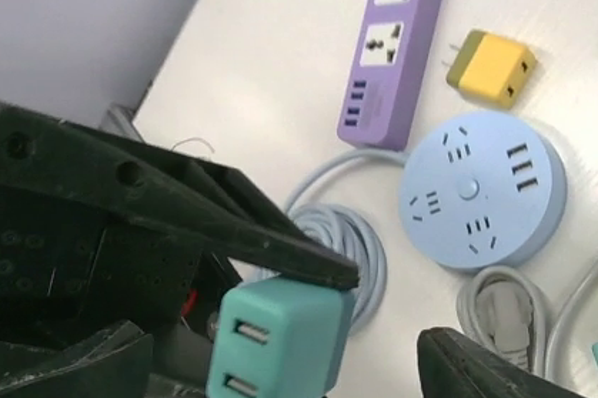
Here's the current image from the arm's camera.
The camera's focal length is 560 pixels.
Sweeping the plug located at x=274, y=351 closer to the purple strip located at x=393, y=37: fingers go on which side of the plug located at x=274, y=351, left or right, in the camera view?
left
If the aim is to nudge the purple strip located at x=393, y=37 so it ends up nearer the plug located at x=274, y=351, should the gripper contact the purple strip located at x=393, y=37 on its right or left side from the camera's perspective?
right
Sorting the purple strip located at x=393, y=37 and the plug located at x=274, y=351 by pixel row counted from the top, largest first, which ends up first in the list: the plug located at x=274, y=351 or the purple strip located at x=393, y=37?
the plug
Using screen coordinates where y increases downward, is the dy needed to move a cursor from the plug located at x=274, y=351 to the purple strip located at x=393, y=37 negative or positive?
negative
